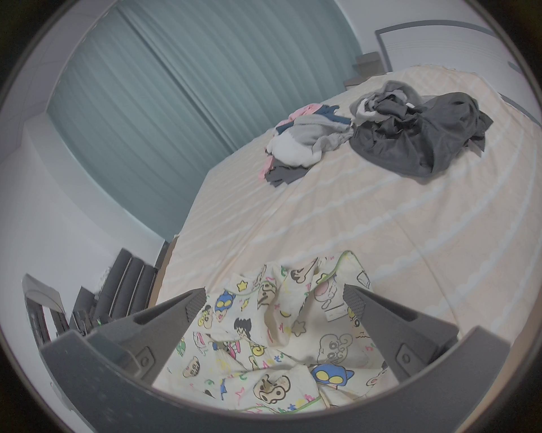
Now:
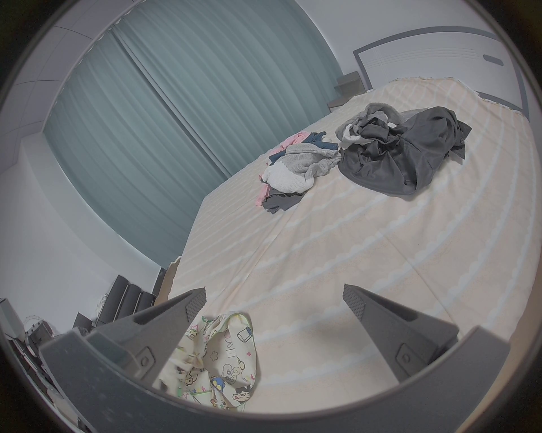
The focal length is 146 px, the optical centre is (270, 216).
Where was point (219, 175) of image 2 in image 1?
[224, 148]
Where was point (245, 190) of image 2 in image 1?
[249, 163]
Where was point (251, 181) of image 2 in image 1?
[257, 154]
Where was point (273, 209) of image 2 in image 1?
[276, 182]
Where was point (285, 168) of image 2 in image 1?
[291, 139]
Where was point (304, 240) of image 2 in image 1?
[306, 215]
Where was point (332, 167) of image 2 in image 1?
[343, 142]
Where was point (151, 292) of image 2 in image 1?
[153, 265]
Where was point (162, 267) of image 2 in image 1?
[165, 240]
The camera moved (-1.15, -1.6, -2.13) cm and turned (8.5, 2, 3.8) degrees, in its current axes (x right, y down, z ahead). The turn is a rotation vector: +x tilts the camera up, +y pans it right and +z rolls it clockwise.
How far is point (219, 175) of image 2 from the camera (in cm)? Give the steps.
Match in image 1: (224, 148)
Lens distortion: too large to triangulate
Depth by eye ≈ 143.0 cm
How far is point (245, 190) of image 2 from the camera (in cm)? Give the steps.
Match in image 1: (249, 163)
Lens distortion: small
With the camera's turn undone = (249, 163) rotated by (-8.5, -2, -3.8) degrees = (242, 188)
Shift in x = 242 - 245 = -3 px, too small to triangulate
Depth by eye ≈ 78.7 cm
